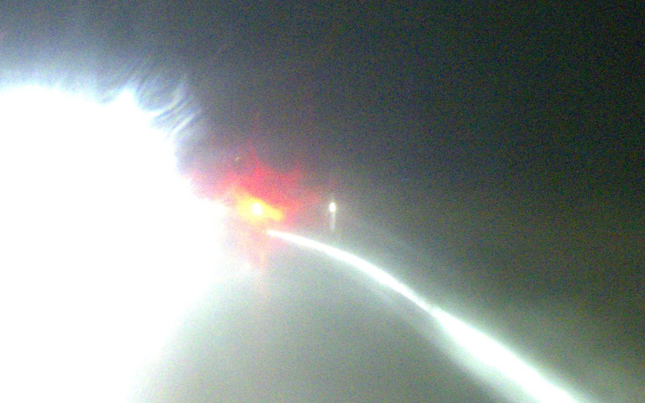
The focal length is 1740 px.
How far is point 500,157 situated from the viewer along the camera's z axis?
43.0 m

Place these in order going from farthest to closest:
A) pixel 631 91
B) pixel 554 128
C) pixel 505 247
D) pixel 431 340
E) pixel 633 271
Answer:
pixel 554 128 > pixel 631 91 > pixel 505 247 > pixel 633 271 > pixel 431 340

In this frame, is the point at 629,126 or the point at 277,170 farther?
the point at 629,126

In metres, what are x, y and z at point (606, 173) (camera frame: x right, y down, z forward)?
(5.20, -0.52, 32.08)

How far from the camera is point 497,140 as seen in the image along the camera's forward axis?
140 ft

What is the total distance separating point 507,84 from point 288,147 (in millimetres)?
18584

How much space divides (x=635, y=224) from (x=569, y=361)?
55.2 ft

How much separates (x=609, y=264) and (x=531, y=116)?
14339 mm

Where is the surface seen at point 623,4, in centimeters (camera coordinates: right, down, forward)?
(536, -349, 3116)

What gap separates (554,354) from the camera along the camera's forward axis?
42.8ft

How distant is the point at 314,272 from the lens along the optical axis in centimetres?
2505

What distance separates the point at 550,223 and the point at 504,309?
1343cm

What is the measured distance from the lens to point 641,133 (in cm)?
3279

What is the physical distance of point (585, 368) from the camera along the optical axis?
12061 millimetres

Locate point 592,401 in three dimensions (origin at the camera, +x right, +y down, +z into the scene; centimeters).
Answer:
(167, 123, 1085)

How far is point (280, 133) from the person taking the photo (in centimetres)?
2486

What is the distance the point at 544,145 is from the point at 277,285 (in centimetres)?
1524

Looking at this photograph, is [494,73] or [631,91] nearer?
[631,91]

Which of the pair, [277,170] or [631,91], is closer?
[277,170]

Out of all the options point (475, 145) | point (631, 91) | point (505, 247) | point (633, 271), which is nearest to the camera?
point (633, 271)

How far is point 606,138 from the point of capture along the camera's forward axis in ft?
108

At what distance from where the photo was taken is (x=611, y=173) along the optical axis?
32025 millimetres

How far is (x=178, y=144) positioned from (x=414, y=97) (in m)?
25.9
